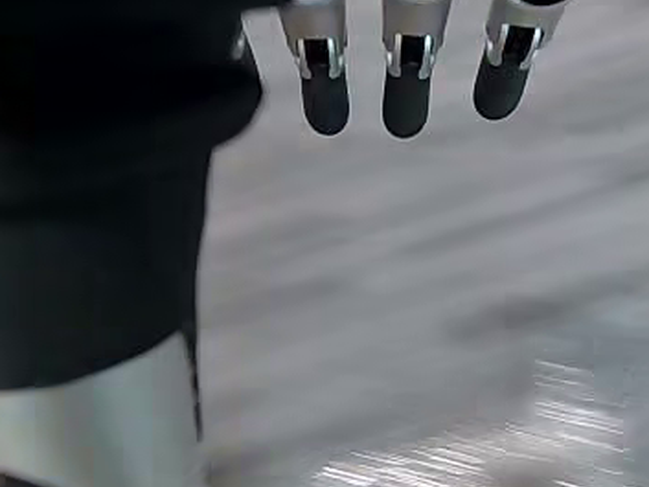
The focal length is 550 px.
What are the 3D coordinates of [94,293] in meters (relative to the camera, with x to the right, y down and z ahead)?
(-0.030, 0.007, 0.075)

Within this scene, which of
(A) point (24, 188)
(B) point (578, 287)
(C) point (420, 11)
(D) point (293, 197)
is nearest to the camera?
(A) point (24, 188)

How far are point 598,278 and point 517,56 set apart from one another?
581 mm

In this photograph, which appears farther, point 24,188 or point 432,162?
point 432,162

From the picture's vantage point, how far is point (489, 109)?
0.174 m

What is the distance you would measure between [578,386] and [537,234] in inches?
7.71

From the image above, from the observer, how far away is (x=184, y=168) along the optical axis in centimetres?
7.6

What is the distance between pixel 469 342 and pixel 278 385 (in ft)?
0.814

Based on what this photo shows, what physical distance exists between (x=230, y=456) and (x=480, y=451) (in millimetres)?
304

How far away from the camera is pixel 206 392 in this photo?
0.735 metres

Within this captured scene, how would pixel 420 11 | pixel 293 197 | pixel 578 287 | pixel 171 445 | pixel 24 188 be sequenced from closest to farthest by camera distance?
pixel 24 188 → pixel 171 445 → pixel 420 11 → pixel 578 287 → pixel 293 197

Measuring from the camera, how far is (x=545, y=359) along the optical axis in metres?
0.628

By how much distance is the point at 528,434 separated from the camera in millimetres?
602

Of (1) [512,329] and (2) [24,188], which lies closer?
(2) [24,188]

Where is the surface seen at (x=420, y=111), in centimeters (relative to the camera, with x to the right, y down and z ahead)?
(3.3, -4.6, 19.1)

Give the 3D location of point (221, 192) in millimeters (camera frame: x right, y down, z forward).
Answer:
(-153, -77, 855)

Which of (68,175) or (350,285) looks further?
(350,285)

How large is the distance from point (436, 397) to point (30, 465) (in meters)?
0.615

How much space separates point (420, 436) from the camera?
2.083 ft

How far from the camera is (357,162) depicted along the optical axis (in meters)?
0.810

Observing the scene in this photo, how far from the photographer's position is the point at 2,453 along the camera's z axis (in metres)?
0.077

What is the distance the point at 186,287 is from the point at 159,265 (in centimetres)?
2.6

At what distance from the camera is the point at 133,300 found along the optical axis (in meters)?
0.077
